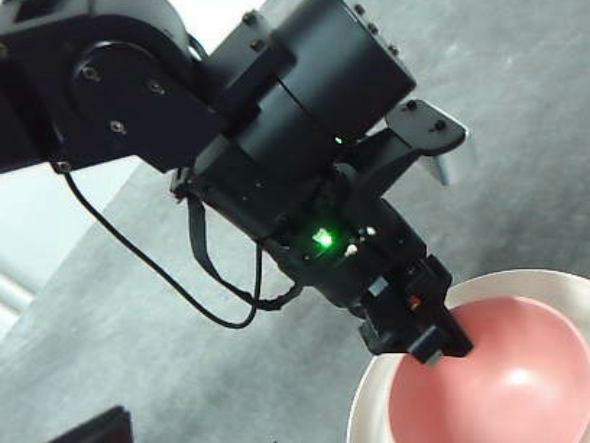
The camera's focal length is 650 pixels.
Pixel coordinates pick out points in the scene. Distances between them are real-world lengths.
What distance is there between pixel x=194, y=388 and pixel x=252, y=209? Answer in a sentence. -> I get 31.1 cm.
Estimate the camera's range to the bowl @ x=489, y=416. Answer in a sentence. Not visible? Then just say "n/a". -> The bowl @ x=489, y=416 sits about 38.5 cm away.
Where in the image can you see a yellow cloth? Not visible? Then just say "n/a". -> n/a
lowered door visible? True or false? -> false
